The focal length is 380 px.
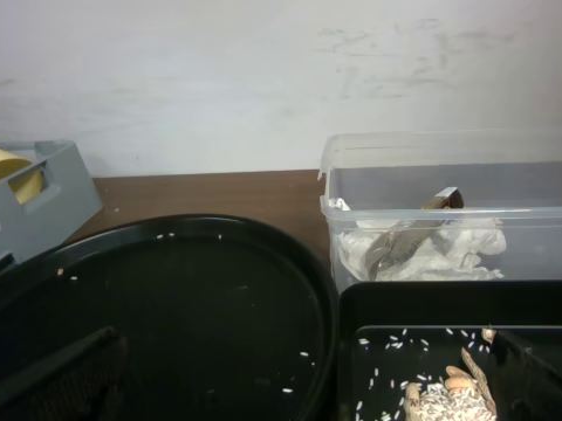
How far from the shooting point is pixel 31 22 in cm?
57.7

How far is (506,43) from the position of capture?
0.489 metres

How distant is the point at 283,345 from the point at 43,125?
588 mm

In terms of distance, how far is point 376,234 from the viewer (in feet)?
0.964

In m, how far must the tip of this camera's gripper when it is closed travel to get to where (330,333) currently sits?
0.211

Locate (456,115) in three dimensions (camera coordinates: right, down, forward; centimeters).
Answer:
(26.1, -14.2, 54.8)

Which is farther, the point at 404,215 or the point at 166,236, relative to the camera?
the point at 166,236

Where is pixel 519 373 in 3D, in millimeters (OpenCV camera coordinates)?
(51, 35, 78)

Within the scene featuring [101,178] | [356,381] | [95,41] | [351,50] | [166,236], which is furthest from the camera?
[101,178]

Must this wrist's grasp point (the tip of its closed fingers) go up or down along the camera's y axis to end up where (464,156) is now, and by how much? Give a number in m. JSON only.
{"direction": "up", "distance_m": 0.097}

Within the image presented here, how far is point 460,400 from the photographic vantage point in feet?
0.798

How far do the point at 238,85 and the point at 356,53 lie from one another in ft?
0.591

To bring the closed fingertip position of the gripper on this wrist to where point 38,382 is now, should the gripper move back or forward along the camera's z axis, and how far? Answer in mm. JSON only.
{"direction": "back", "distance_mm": 26}

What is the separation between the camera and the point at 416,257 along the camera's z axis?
13.46 inches

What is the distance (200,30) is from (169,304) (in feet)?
1.268

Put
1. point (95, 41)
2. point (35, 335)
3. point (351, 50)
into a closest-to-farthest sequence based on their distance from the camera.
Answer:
1. point (35, 335)
2. point (351, 50)
3. point (95, 41)

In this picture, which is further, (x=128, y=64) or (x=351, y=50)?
(x=128, y=64)

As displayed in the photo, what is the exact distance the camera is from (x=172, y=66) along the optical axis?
1.888 ft

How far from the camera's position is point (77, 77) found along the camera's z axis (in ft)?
1.996

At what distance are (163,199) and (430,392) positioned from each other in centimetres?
46.0

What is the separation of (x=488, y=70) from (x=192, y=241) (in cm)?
46.2

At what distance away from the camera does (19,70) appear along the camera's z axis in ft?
2.023

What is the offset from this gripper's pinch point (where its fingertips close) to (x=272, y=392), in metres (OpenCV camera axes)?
(-0.012, 0.096, 0.179)

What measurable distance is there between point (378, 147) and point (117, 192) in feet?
1.408

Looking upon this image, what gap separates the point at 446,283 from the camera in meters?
0.297

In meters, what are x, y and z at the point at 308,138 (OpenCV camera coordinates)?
(0.045, -0.114, 0.601)

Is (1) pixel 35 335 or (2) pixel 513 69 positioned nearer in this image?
(1) pixel 35 335
